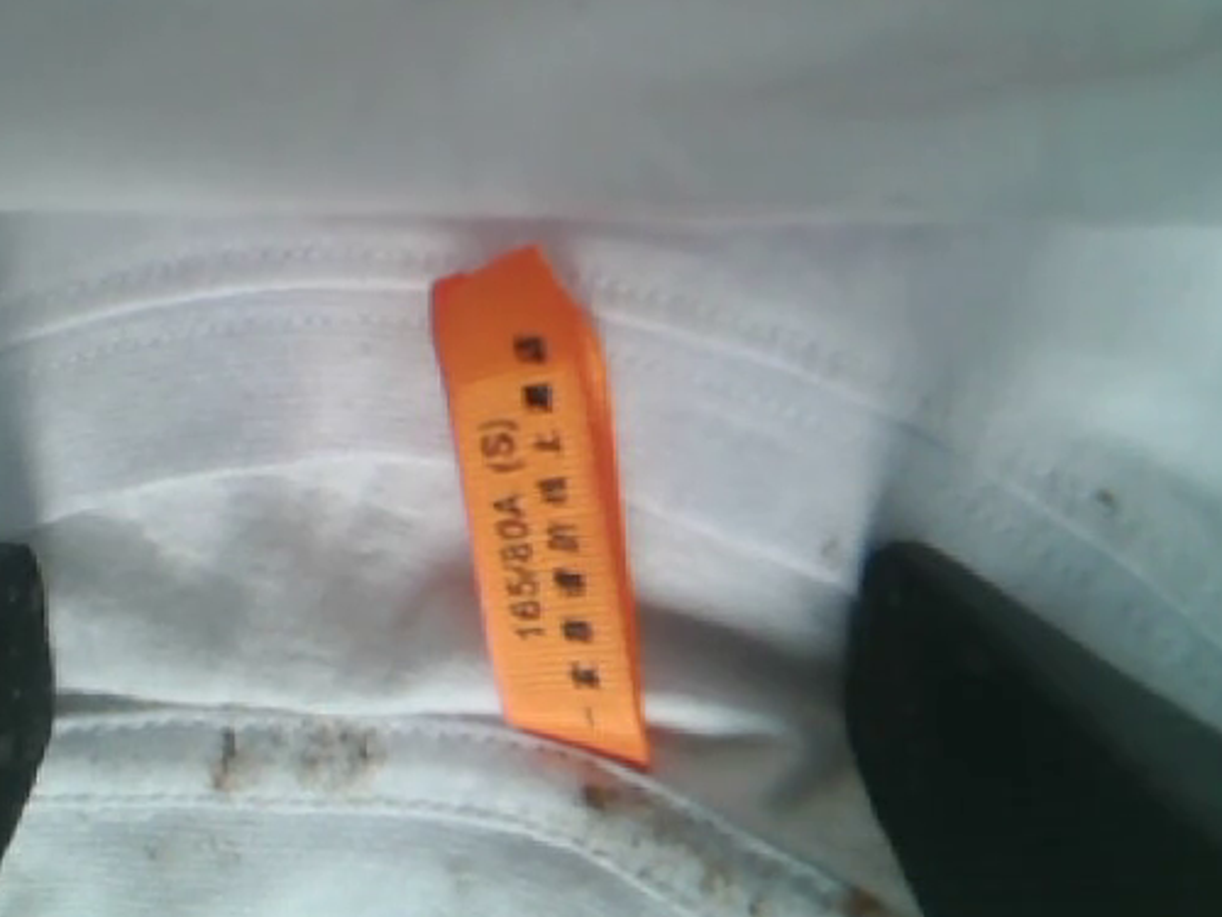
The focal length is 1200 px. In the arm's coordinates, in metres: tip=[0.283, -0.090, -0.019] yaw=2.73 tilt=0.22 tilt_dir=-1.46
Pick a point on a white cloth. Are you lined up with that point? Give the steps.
White cloth: at (512, 6)
Spot straight below the gripper: (447, 619)
Error right in the picture ≈ 0.004 m
Error up in the picture ≈ 0.060 m
Picture right, in the arm's axes = (cos(yaw), sin(yaw)) = (cos(2.73), sin(2.73)) = (-0.916, 0.400)
Picture up, in the arm's axes = (-sin(yaw), cos(yaw)) = (-0.400, -0.916)
Move = error right * picture right + error up * picture up = 0.004 * (-0.916, 0.400) + 0.060 * (-0.400, -0.916) = (-0.028, -0.053) m
Goal = tip + move = (0.283, -0.090) + (-0.028, -0.053) = (0.255, -0.143) m
Length of the move = sqrt((-0.028)^2 + (-0.053)^2) = 0.060 m
Lined up (within 0.02 m)? 0.060 >= 0.02, so no
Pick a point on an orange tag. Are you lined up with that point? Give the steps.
Orange tag: at (521, 365)
Spot straight below the gripper: (447, 619)
Error right in the picture ≈ 0.007 m
Error up in the picture ≈ 0.029 m
Picture right, in the arm's axes = (cos(yaw), sin(yaw)) = (cos(2.73), sin(2.73)) = (-0.916, 0.400)
Picture up, in the arm's axes = (-sin(yaw), cos(yaw)) = (-0.400, -0.916)
Move = error right * picture right + error up * picture up = 0.007 * (-0.916, 0.400) + 0.029 * (-0.400, -0.916) = (-0.018, -0.024) m
Goal = tip + move = (0.283, -0.090) + (-0.018, -0.024) = (0.265, -0.114) m
Length of the move = sqrt((-0.018)^2 + (-0.024)^2) = 0.030 m
Lined up (within 0.02 m)? 0.030 >= 0.02, so no
